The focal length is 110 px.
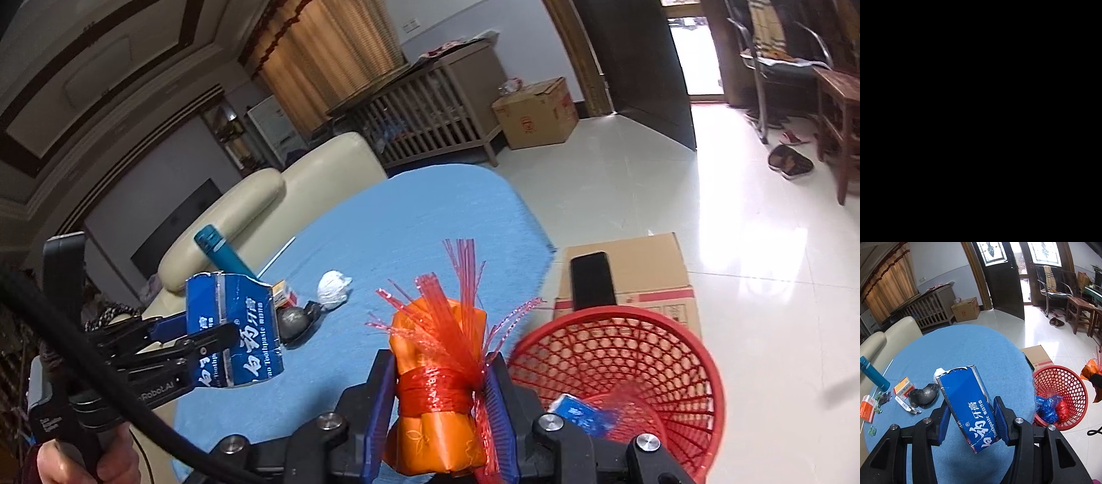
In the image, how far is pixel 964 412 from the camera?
9.7 cm

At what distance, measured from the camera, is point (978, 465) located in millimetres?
177

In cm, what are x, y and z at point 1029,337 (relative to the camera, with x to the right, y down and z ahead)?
(64.5, -33.8, 139.7)

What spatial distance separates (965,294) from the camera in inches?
85.89

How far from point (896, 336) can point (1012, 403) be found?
0.931 meters

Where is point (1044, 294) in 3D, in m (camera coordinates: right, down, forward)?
(1.144, -1.221, 1.512)

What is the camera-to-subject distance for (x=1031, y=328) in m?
1.535

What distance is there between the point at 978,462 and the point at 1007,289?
2.120 metres

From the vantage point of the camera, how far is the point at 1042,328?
4.828ft

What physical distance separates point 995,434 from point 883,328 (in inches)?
171.39

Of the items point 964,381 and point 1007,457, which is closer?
point 964,381

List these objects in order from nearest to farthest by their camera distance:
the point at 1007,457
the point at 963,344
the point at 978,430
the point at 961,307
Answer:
the point at 978,430
the point at 1007,457
the point at 963,344
the point at 961,307

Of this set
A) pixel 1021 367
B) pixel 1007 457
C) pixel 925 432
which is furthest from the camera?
pixel 1021 367

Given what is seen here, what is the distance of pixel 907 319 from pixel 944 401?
1068 mm

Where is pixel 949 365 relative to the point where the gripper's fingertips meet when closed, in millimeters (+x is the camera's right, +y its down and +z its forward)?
(-110, -31, 300)

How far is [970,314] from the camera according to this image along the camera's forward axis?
2.102 metres

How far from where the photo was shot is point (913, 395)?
12.13 inches

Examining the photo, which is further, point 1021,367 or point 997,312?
point 997,312

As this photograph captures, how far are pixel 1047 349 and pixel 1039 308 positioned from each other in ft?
4.541

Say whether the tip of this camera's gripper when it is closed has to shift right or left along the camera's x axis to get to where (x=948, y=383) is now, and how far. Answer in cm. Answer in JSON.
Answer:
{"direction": "left", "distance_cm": 1.9}

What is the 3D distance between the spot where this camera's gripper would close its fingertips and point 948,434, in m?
0.197

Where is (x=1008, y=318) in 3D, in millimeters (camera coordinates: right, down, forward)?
(507, -802, 1901)

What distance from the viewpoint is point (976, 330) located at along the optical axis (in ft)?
1.868

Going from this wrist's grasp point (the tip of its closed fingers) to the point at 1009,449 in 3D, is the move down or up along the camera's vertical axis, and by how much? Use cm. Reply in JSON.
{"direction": "down", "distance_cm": 14.6}

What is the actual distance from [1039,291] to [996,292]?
0.910 metres

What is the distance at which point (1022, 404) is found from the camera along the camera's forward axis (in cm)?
26.3
